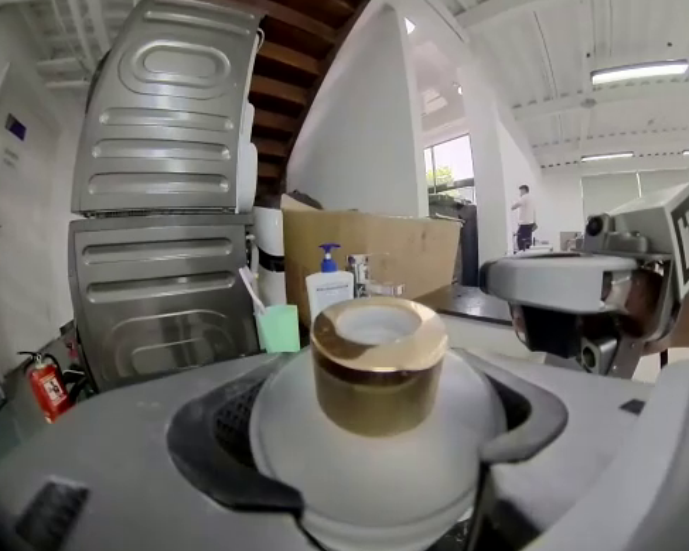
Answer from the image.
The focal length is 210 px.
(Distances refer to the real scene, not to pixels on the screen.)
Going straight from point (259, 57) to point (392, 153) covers 125.9 centimetres.
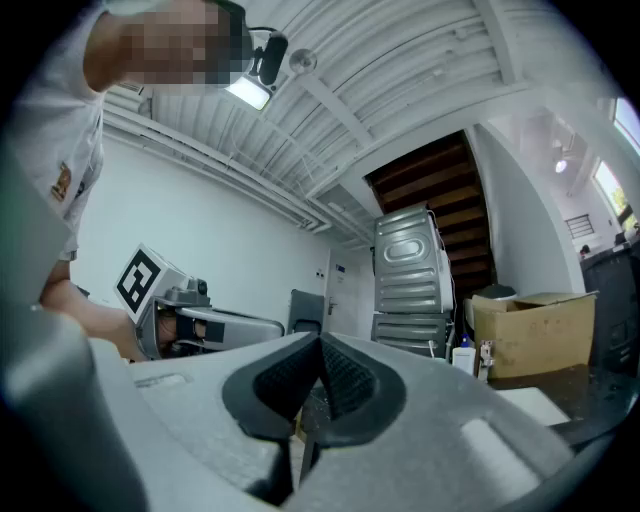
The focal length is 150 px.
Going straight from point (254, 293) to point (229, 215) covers 113.7 centimetres.
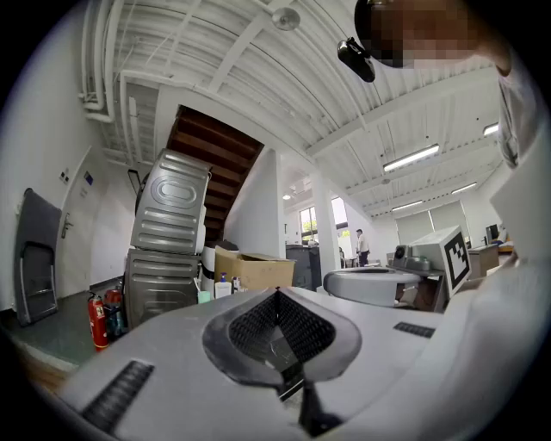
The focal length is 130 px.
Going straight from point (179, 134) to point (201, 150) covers 37.5 centimetres.
